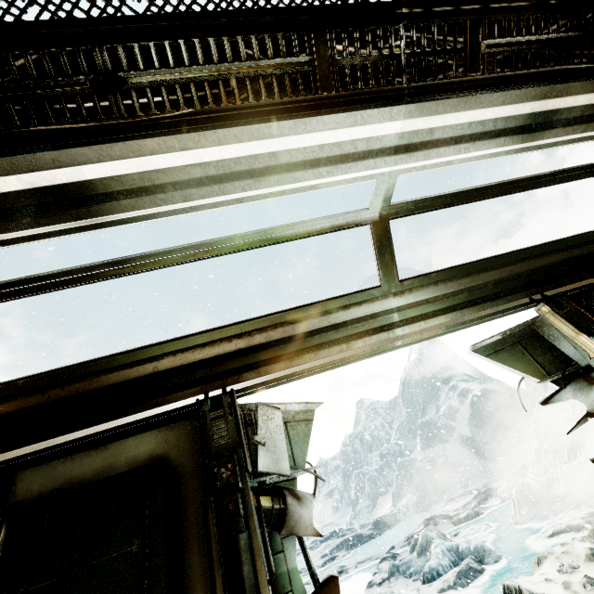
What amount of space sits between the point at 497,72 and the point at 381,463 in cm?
6306

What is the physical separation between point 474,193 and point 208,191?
8.36 feet

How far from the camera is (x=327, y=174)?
89.3 inches

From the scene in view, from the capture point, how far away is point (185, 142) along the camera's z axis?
179 cm

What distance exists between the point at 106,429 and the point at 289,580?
1848 millimetres

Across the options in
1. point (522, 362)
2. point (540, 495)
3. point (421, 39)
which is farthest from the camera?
point (540, 495)

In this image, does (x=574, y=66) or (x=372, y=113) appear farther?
(x=574, y=66)

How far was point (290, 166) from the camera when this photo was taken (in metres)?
2.12

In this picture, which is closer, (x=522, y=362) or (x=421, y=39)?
(x=421, y=39)

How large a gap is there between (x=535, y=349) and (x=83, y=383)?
4.70 metres

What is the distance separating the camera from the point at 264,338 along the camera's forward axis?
262 cm

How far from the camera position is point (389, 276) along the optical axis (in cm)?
283

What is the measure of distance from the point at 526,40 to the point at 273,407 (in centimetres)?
362

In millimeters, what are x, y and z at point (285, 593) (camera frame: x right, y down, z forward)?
(-86, 2196, 2199)

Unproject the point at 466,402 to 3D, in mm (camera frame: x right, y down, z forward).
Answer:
(27821, 17302, 48781)

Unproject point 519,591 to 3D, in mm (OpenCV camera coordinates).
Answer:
(3210, 4256, 4289)

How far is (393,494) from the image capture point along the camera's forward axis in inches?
1560

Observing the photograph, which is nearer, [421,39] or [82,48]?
[82,48]

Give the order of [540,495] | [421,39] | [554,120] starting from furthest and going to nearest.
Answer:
[540,495] > [554,120] > [421,39]

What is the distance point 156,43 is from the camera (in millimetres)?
1620

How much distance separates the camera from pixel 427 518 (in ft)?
65.3

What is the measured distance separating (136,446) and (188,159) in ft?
7.18

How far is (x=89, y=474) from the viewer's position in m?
2.23
